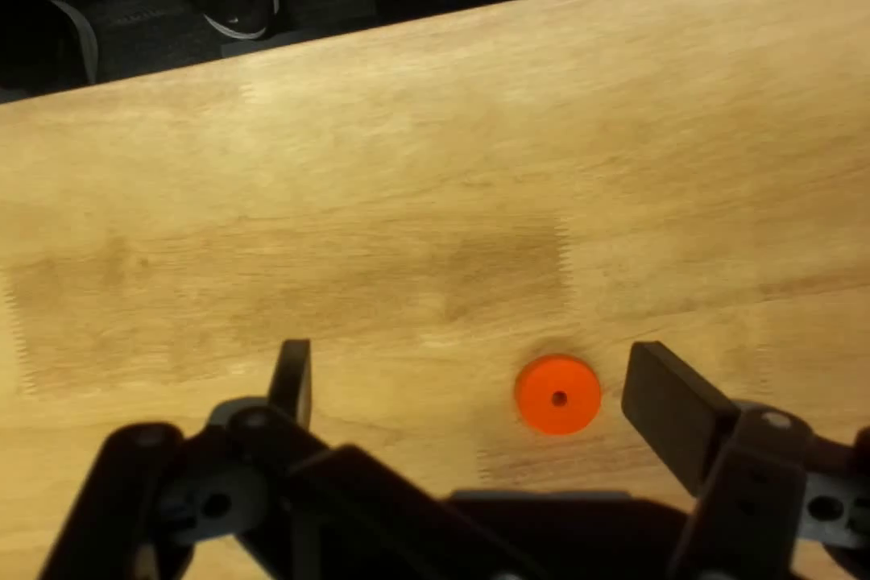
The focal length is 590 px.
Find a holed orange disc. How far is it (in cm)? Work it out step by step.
Pixel: (557, 383)
Opposite edges: (515, 394), (600, 394)
Apparent size = 600 − 515 = 85 px
Physical size ≈ 3.8 cm
Distance = focal length × physical size / apparent size = 590 × 3.8 / 85 = 26.4 cm
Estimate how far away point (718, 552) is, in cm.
7.3
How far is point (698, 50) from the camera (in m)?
0.252
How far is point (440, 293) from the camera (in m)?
0.276
